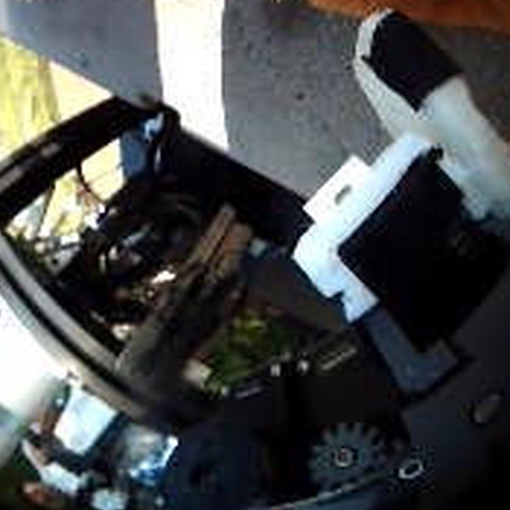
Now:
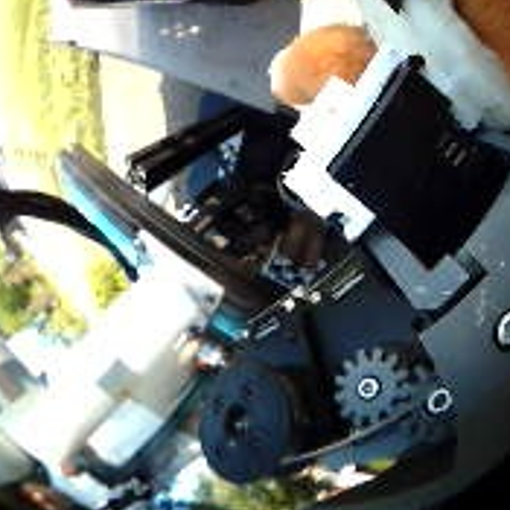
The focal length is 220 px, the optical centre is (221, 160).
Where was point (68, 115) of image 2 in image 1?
[23, 85]
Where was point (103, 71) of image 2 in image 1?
hidden
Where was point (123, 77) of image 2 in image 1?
hidden
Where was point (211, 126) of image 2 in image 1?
[94, 117]
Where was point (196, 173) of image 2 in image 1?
[127, 158]
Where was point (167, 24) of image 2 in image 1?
out of view
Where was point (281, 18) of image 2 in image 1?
out of view
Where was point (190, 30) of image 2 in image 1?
out of view
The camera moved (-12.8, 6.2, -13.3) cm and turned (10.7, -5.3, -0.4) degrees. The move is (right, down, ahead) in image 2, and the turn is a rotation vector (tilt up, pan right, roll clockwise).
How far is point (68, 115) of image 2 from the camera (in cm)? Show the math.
Match in image 1: (23, 85)
Lens distortion: too large to triangulate
Estimated depth ≈ 186.6 cm
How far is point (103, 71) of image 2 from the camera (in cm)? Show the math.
Match in image 1: hidden, so can't triangulate
Estimated depth ≈ 133.6 cm
